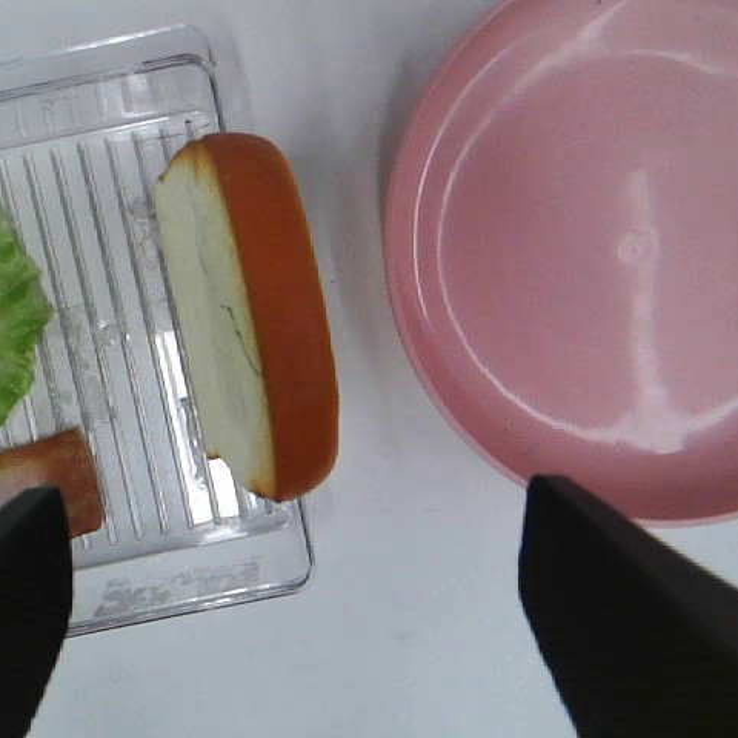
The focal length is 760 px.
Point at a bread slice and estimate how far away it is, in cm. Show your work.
Location: (229, 211)
Opposite edges: (213, 134), (290, 498)
Apparent span = sqrt((290 - 213)**2 + (498 - 134)**2) = 372 px
Physical span ~ 9.2 cm
Depth = focal length * physical span / apparent span = 760 * 9.2 / 372 = 18.8 cm
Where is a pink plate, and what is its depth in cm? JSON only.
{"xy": [586, 206], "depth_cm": 29.9}
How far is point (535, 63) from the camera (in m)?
0.29
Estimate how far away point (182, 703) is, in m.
0.32
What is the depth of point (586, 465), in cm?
30.0
